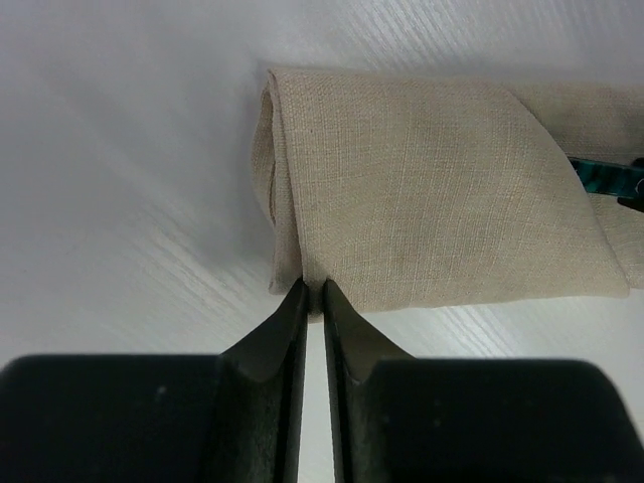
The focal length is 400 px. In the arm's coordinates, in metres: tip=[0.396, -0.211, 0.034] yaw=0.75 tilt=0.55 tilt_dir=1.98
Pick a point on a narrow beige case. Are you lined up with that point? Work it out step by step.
Narrow beige case: pixel (422, 191)
Where the gripper would land: (304, 270)
Error right in the image ~ 0.038 m
Error up in the image ~ 0.037 m
Image right, in the arm's axes = (cos(yaw), sin(yaw)) = (cos(0.75), sin(0.75)) = (0.732, 0.682)
Image up, in the arm's axes = (-sin(yaw), cos(yaw)) = (-0.682, 0.732)
Move = error right * image right + error up * image up = 0.038 * (0.732, 0.682) + 0.037 * (-0.682, 0.732) = (0.003, 0.053) m
Target = tip + move = (0.396, -0.211) + (0.003, 0.053) = (0.399, -0.158) m
Length of the move = sqrt(0.003**2 + 0.053**2) = 0.053 m
Lined up (within 0.02 m)? 0.053 >= 0.02, so no
